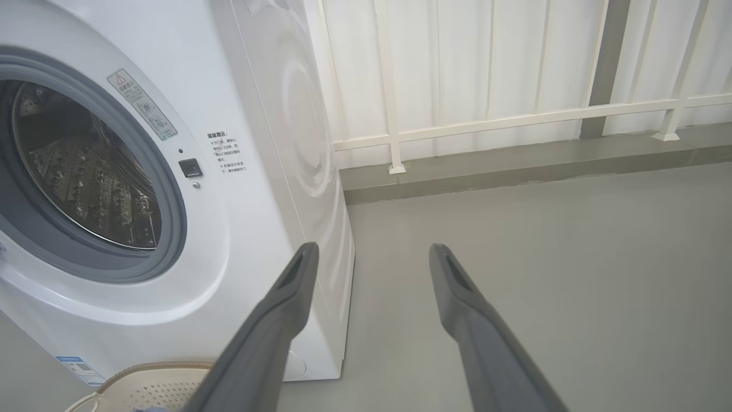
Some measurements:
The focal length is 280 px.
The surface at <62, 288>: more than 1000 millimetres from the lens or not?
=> no
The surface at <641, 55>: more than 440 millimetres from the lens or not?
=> yes
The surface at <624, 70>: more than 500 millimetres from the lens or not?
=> yes
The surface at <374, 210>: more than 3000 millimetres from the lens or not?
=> no
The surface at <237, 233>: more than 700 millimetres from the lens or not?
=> no
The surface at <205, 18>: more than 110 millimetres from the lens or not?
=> yes
